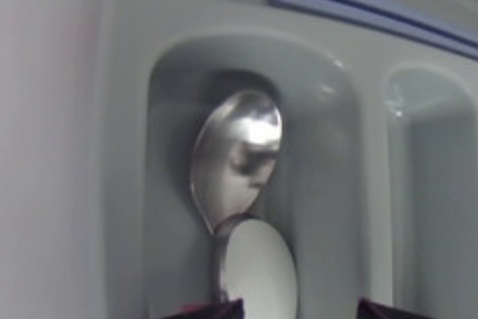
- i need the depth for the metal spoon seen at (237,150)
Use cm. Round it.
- The depth is 13 cm.
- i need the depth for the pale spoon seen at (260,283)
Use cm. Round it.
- The depth is 13 cm.
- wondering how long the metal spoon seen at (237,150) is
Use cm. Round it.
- Best guess, 4 cm.
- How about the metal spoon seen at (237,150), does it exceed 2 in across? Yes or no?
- no
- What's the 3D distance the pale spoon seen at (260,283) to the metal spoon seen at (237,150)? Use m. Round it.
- They're about 0.04 m apart.
